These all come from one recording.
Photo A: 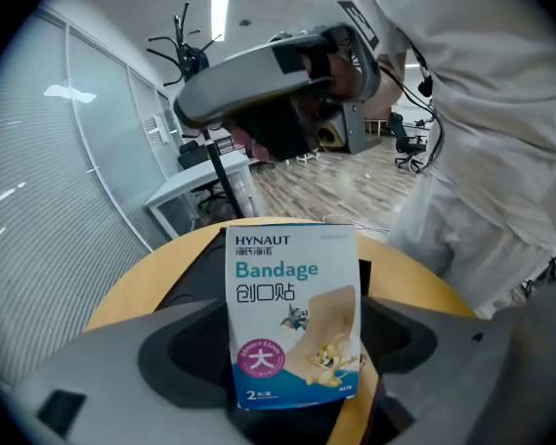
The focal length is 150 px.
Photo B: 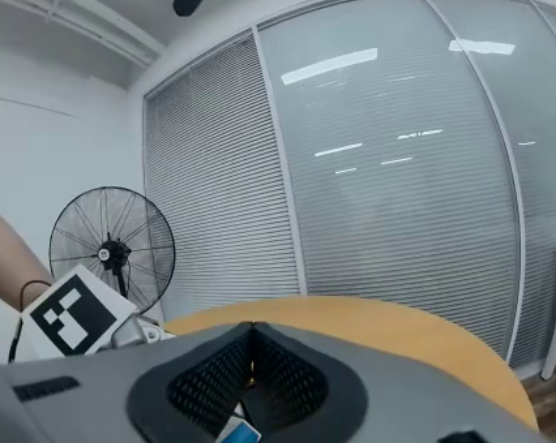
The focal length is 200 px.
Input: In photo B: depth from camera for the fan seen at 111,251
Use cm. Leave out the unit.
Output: 83.4
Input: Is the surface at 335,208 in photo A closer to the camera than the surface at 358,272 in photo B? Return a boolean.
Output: False
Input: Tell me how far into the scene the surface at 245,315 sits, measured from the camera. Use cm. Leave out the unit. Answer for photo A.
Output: 7.1
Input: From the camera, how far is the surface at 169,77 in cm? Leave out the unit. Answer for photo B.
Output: 121.5
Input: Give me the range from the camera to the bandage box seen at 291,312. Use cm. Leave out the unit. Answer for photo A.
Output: 7.1
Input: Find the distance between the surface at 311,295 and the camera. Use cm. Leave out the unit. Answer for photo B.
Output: 91.8
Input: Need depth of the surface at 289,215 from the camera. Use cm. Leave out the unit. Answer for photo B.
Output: 95.2
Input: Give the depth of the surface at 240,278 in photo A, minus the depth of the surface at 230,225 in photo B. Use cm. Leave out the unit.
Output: -98.8
